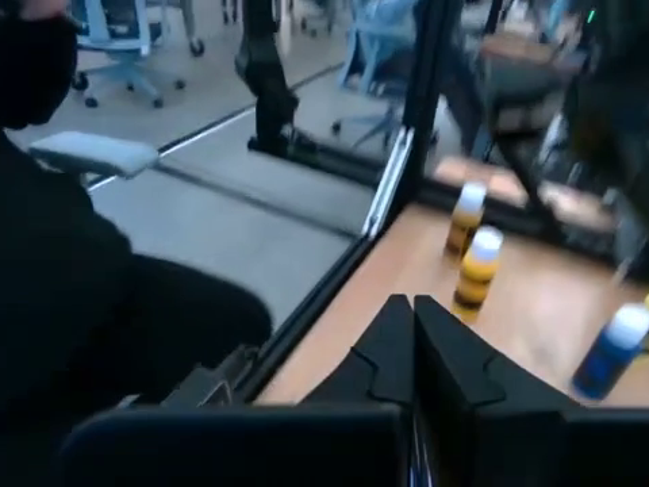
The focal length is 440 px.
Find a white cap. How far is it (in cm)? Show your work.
Pixel: (634, 318)
Opposite edges: (616, 343), (644, 306)
Size in pixels = √((644 − 616)² + (343 − 306)²) = 46 px
Physical size ≈ 4.1 cm
Distance from the camera = focal length × physical size ÷ size in pixels = 440 × 4.1 ÷ 46 = 39.2 cm
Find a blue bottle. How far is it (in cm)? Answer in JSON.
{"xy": [615, 346], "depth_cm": 37.2}
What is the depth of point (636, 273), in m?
0.57
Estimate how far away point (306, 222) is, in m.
2.01
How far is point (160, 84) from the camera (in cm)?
307.4
